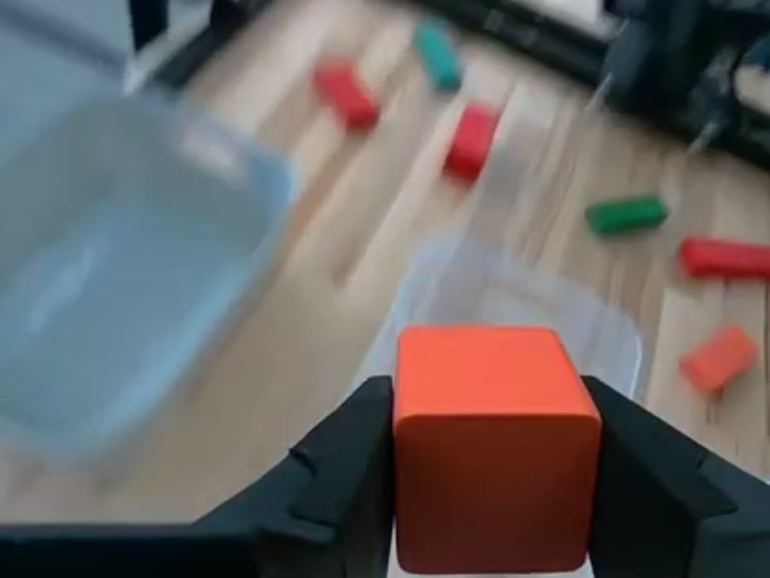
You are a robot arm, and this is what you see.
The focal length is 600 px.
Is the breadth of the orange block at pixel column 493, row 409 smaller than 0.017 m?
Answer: no
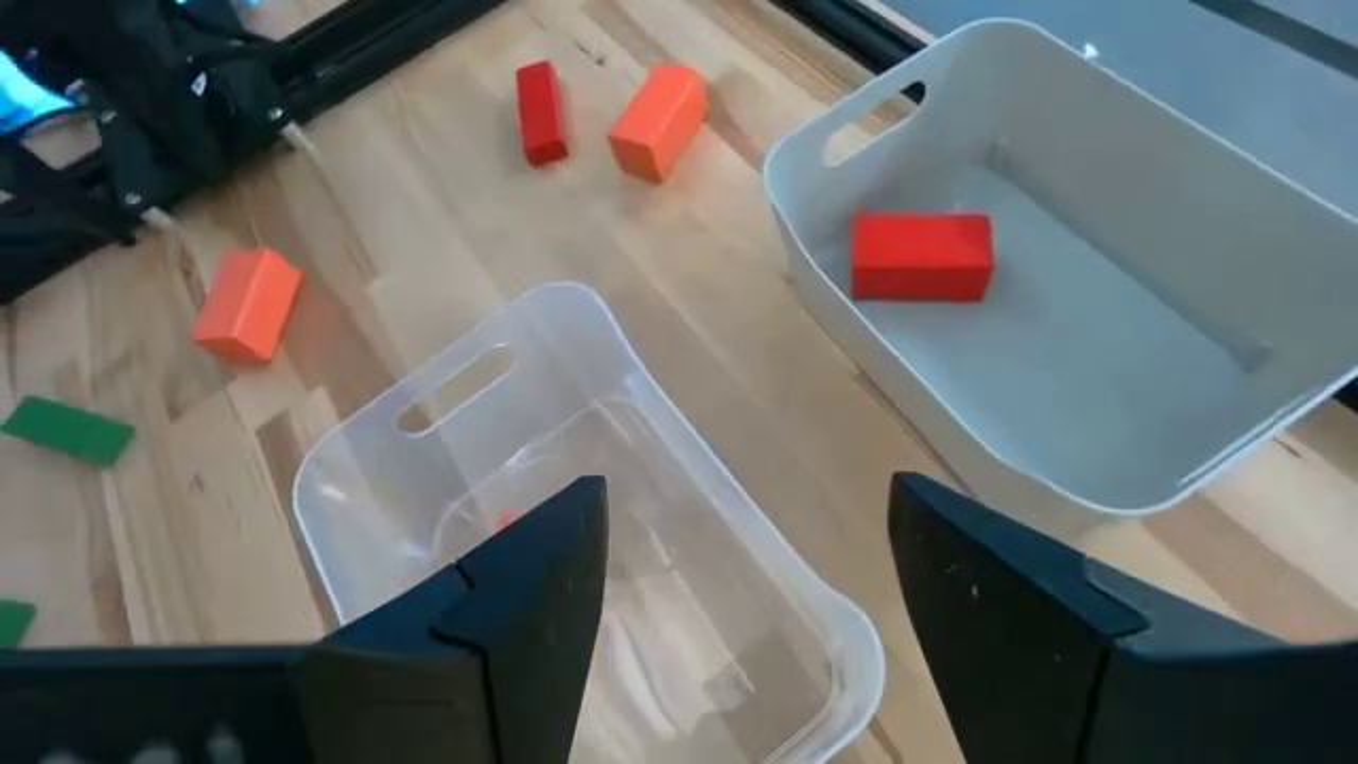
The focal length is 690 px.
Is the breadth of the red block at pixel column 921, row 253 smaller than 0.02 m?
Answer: no
